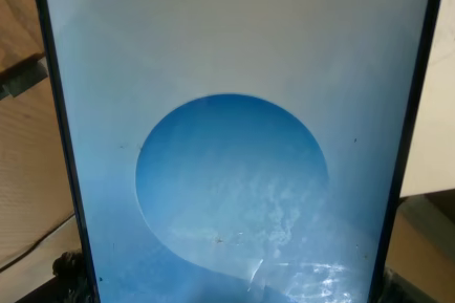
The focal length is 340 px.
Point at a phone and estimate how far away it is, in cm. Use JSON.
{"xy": [238, 80], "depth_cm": 6.3}
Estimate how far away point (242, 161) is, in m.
0.07
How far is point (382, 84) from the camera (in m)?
0.06
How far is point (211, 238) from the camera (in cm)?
7.6
